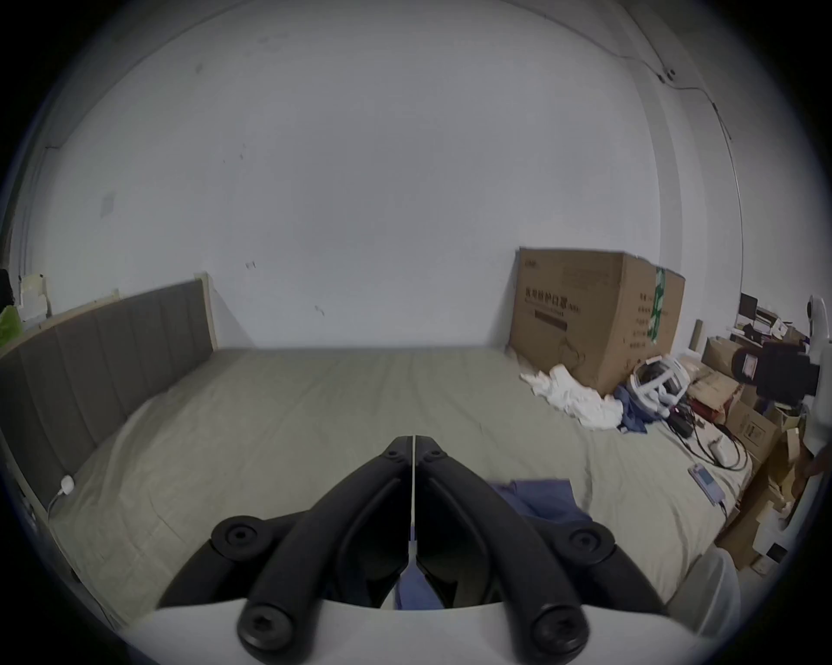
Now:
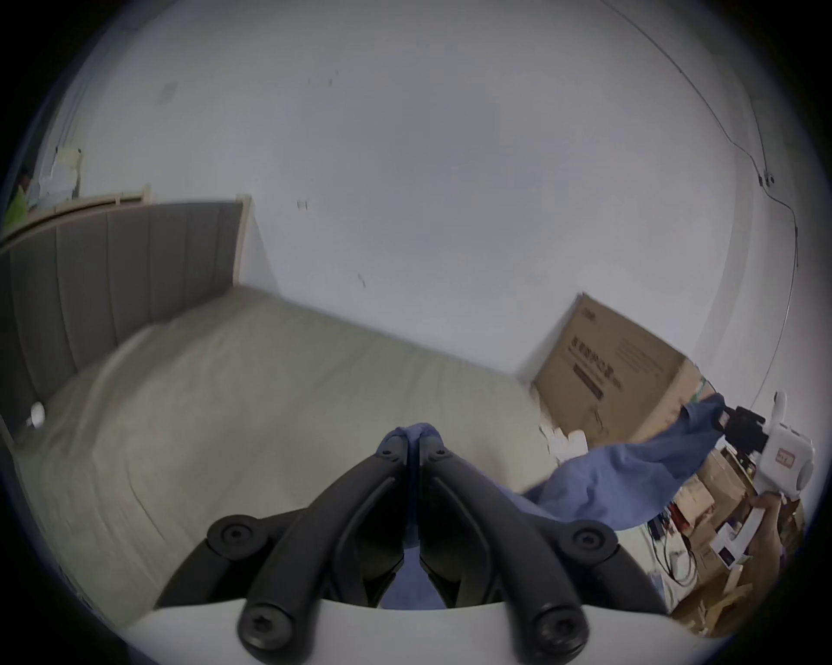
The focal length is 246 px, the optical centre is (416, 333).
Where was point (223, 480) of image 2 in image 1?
[229, 487]
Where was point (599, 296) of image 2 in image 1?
[534, 243]
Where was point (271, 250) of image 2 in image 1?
[237, 311]
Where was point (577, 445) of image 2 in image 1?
[560, 378]
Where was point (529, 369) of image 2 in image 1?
[499, 334]
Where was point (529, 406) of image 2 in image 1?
[506, 365]
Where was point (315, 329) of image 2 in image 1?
[291, 363]
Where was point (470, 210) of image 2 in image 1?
[387, 216]
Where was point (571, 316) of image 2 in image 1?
[517, 272]
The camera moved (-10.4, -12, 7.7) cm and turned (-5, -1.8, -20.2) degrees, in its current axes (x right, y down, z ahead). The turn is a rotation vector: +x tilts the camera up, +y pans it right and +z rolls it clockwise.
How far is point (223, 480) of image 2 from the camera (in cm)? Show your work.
Match in image 1: (229, 487)
Lens distortion: too large to triangulate
Depth by eye ≈ 28.0 cm
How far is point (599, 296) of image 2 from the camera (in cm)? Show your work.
Match in image 1: (534, 243)
Lens distortion: too large to triangulate
Depth by eye ≈ 96.9 cm
